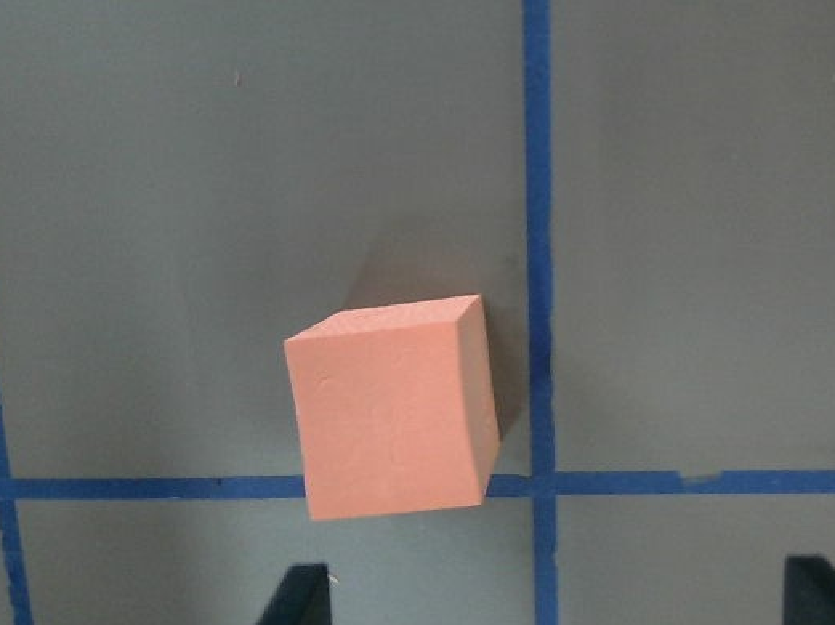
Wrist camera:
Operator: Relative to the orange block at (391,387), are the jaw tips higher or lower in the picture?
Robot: lower
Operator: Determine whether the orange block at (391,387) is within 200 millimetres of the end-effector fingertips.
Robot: yes
